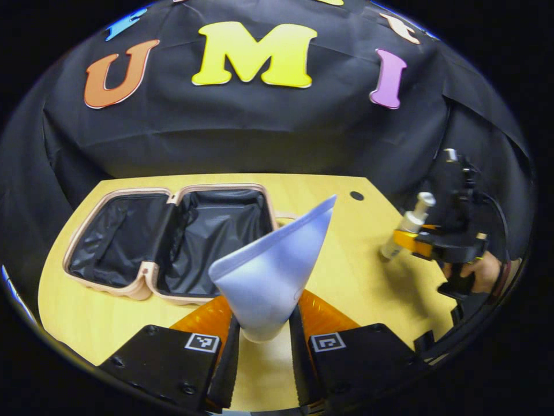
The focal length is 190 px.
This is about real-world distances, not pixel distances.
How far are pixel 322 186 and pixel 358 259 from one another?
29.0 cm

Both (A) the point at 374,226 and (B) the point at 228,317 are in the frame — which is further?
(A) the point at 374,226

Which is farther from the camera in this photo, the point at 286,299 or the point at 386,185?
the point at 386,185

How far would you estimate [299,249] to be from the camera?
3.00 inches

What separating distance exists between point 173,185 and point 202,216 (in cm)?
21.6

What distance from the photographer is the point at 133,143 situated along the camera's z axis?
39.1 cm

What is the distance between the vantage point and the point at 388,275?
0.343m

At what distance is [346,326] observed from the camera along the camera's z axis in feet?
0.253

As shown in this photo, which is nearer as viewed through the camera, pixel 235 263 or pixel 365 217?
pixel 235 263

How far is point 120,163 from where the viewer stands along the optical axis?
418 mm

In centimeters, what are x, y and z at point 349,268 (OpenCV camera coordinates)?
(15.7, 14.6, 35.3)

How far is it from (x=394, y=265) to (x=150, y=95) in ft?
2.665

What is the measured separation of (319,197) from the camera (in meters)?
0.528

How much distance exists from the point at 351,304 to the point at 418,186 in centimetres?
64.9

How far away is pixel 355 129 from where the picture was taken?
0.501m

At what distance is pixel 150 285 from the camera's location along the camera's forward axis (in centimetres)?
20.0

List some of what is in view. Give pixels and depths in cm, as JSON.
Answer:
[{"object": "pale blue tube", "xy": [270, 268], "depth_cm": 6.9}, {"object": "white pump bottle", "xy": [408, 222], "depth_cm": 27.4}, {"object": "wooden table", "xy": [340, 277], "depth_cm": 33.5}, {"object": "pink suitcase", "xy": [138, 285], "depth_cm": 20.5}]

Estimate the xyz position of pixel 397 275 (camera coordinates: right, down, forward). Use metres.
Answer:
(0.290, 0.180, 0.342)
